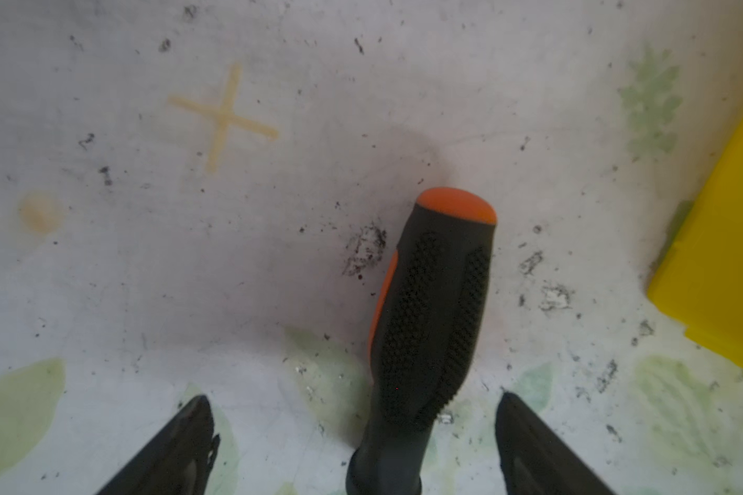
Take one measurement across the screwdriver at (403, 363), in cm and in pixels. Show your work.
Real span ≈ 2.7 cm
Edges: (370, 355), (464, 378)
Apparent span = √((464 - 370)² + (378 - 355)²) = 97 px
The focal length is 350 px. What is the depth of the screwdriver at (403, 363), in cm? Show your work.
Distance = focal length × real span / apparent span = 350 × 2.7 / 97 = 9.7 cm
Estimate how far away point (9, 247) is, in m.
0.110
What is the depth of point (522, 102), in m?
0.115
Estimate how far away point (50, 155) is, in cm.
10.7
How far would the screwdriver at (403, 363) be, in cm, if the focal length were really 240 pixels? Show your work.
Distance = focal length × real span / apparent span = 240 × 2.7 / 97 = 6.7 cm
